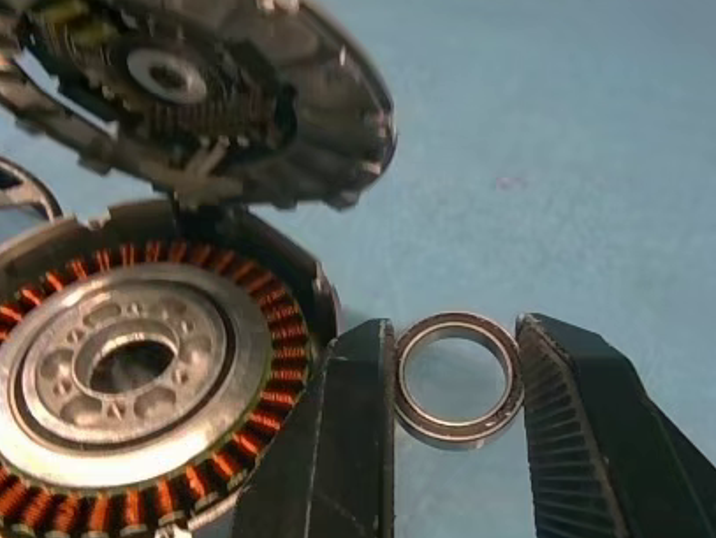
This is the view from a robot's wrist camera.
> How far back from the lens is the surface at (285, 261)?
Roughly 0.174 metres.
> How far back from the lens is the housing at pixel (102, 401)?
Roughly 0.149 metres.
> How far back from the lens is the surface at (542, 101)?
Roughly 0.277 metres.
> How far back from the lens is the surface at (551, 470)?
Roughly 0.083 metres.
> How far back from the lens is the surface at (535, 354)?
Roughly 0.093 metres.
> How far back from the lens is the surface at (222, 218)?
Roughly 0.182 metres.
